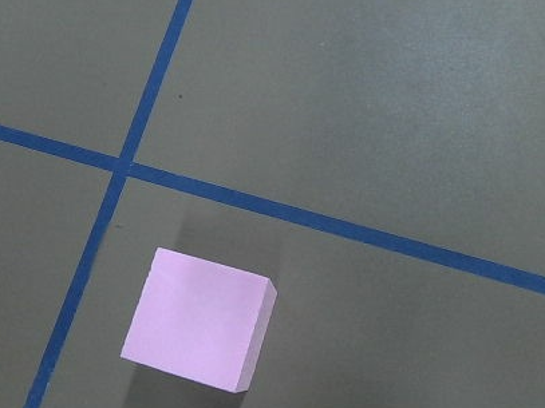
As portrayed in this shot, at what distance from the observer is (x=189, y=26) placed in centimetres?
42.8

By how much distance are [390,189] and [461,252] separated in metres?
0.057

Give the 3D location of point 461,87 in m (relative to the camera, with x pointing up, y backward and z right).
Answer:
(0.074, -0.399, 0.120)

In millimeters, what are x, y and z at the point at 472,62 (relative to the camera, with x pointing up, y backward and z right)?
(91, -403, 128)

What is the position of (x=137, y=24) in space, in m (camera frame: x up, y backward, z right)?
(0.123, -0.432, -0.093)

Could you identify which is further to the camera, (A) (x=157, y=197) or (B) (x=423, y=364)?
(A) (x=157, y=197)

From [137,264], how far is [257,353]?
0.096 m

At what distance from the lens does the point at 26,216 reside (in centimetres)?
40.2

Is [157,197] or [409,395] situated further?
[157,197]

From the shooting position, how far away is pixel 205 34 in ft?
1.396

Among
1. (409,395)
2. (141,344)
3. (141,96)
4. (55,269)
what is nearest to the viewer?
(141,344)

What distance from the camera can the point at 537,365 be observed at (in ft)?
1.149

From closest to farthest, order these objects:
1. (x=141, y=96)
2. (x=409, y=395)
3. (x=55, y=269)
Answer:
(x=409, y=395) < (x=55, y=269) < (x=141, y=96)

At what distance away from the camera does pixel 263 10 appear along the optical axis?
1.399ft

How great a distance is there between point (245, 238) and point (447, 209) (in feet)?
0.412

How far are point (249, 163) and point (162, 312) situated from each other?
4.82 inches

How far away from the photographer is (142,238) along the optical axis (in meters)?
0.391

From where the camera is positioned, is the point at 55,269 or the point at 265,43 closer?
the point at 55,269

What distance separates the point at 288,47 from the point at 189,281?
0.597ft

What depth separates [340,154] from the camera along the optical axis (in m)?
0.394

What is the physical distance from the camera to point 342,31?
1.367ft

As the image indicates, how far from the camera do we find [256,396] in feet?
1.178

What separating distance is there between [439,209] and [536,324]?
0.286 feet
